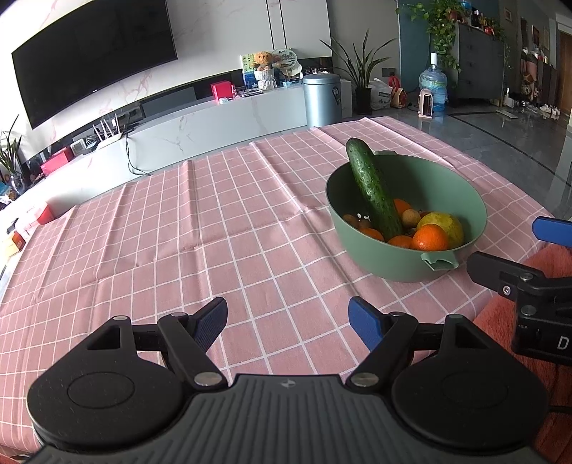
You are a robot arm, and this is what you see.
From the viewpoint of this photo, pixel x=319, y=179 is forty-eight centimetres away.
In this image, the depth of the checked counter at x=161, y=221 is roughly forty-four centimetres.
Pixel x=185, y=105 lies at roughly one hundred seventy-one centimetres from the camera.
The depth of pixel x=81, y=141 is one hundred forty-five centimetres.
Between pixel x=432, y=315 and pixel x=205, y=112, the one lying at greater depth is pixel x=205, y=112.
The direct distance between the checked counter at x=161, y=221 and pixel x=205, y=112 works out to one hundred forty centimetres.
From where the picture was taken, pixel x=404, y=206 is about thirty-three centimetres away.
